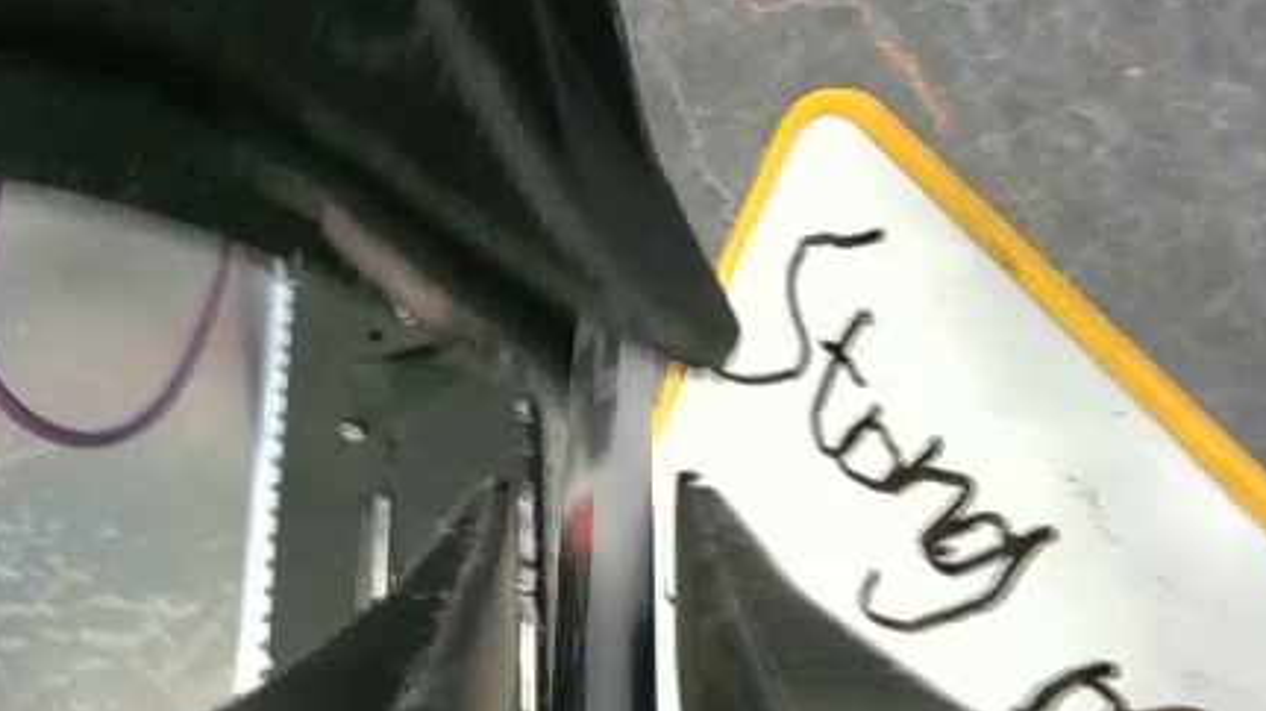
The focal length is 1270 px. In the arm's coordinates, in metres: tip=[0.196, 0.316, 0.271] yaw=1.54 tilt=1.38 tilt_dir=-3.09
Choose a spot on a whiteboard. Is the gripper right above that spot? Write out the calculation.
Whiteboard: pixel (1050, 512)
Where the gripper would land: (597, 510)
Error right in the image ≈ 0.044 m
Error up in the image ≈ 0.035 m
Image right, in the arm's axes = (cos(yaw), sin(yaw)) = (cos(1.54), sin(1.54)) = (0.031, 1.000)
Image up, in the arm's axes = (-sin(yaw), cos(yaw)) = (-1.000, 0.031)
Move = error right × image right + error up × image up = 0.044 × (0.031, 1.000) + 0.035 × (-1.000, 0.031) = (-0.034, 0.045) m
Goal = tip + move = (0.196, 0.316) + (-0.034, 0.045) = (0.162, 0.361) m
Distance to move = √((-0.034)² + 0.045²) = 0.056 m
Lined up (within 0.02 m)? 0.056 ≥ 0.02, so no
